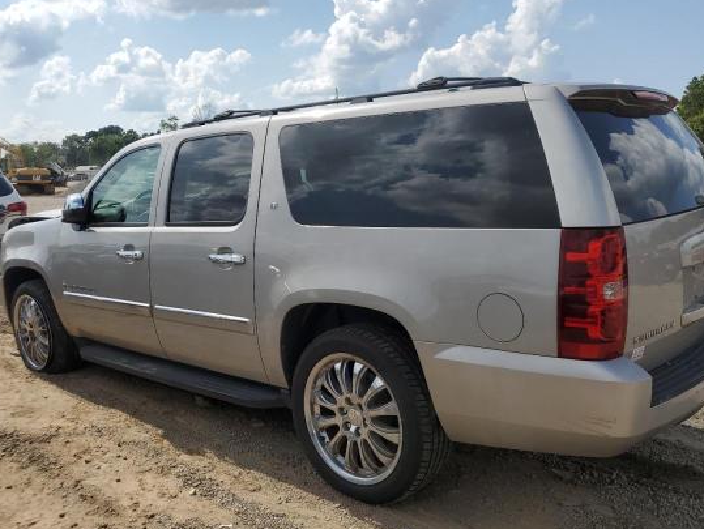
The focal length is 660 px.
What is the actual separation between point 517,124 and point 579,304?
780 mm

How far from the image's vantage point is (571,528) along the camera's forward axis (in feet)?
9.80

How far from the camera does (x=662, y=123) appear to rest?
316 centimetres

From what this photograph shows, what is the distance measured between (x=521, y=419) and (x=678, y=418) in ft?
2.25

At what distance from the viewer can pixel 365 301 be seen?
9.84ft

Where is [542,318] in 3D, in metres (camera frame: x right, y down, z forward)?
(0.73, 0.21, 2.52)

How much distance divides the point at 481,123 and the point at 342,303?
1042 mm

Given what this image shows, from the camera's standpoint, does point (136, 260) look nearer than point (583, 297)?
No

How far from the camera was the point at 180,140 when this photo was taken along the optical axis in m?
4.19

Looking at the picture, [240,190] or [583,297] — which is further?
[240,190]

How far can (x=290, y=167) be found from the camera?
3.48 m

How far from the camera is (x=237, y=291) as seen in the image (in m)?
3.60

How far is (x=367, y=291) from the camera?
298 cm

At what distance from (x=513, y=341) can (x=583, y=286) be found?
1.14ft

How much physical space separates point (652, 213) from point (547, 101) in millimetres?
640

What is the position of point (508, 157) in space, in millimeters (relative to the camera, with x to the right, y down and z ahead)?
(640, -437, 2684)

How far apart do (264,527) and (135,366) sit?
1.80 metres

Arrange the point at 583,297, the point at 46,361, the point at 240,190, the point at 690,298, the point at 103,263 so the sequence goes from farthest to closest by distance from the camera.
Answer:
the point at 46,361 → the point at 103,263 → the point at 240,190 → the point at 690,298 → the point at 583,297

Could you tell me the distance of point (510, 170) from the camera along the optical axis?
267 cm

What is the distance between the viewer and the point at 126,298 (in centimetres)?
434

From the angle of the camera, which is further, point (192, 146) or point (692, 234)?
point (192, 146)

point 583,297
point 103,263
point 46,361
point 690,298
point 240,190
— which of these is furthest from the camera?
point 46,361

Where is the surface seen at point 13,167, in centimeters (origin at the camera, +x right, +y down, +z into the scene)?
(-2726, -779, 5319)
